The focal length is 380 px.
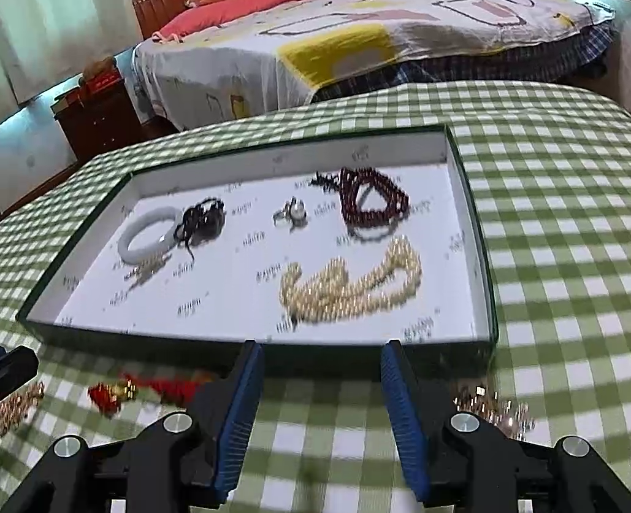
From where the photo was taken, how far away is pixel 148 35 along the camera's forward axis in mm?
1959

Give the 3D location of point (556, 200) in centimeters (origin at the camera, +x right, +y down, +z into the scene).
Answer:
(18.3, -4.3, 24.4)

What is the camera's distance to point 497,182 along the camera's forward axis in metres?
0.28

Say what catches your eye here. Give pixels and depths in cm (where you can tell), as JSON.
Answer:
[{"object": "white bangle", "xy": [148, 241]}, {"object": "green-walled white tray", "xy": [482, 255], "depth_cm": 17.7}, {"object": "dark red bead string", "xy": [375, 203]}, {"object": "pearl necklace", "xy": [356, 288]}]

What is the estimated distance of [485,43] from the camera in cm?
70.6

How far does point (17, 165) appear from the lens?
1.91 metres

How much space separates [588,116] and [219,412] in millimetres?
515

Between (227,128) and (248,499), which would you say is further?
(227,128)

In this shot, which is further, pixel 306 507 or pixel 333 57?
pixel 333 57

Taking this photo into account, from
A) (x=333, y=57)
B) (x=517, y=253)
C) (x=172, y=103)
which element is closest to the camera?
(x=517, y=253)

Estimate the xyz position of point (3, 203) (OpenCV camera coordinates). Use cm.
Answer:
(-216.8, -37.0, 194.8)

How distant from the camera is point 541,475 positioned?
2.35 inches

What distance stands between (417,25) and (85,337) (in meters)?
0.74

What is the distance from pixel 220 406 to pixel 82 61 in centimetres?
255.2

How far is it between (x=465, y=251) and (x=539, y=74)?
0.99m

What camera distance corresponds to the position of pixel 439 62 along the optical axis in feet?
2.19

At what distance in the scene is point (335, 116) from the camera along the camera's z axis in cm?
47.2

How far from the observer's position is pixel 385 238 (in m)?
0.25
